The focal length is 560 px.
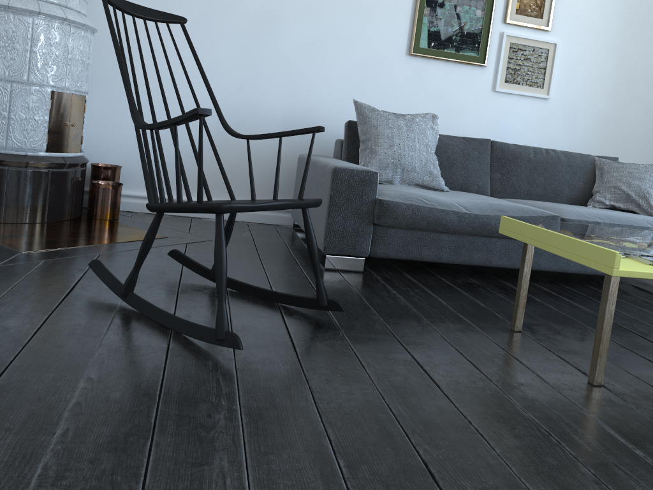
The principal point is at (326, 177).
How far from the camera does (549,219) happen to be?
2748mm

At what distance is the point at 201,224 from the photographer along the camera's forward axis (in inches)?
132

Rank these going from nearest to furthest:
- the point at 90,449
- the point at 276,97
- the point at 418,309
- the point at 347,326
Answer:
the point at 90,449 < the point at 347,326 < the point at 418,309 < the point at 276,97

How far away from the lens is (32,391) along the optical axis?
1.18m

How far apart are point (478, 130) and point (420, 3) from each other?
95 cm

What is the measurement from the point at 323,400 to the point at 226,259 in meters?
0.46

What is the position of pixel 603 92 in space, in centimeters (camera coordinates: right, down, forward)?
(201, -62, 408)

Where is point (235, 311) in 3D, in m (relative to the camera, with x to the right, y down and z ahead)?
(-0.30, 0.44, 1.85)

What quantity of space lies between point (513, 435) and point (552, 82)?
3201 mm

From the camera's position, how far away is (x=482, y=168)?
11.4 ft

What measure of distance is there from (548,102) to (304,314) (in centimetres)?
284

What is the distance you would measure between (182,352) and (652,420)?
1209mm

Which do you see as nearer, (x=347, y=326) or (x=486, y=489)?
(x=486, y=489)

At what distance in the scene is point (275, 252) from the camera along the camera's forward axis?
282 cm

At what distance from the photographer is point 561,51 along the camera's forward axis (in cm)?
397

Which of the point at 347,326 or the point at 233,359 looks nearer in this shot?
the point at 233,359

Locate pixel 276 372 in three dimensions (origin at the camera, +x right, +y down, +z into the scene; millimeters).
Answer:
(-127, 492, 1420)

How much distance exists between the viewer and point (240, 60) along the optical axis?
3.53 m

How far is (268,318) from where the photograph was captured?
1.82 metres

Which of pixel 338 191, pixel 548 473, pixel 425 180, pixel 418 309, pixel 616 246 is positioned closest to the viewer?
pixel 548 473

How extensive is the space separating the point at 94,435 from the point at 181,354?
0.41 metres

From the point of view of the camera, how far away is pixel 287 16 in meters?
3.56

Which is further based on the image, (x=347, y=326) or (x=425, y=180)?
(x=425, y=180)
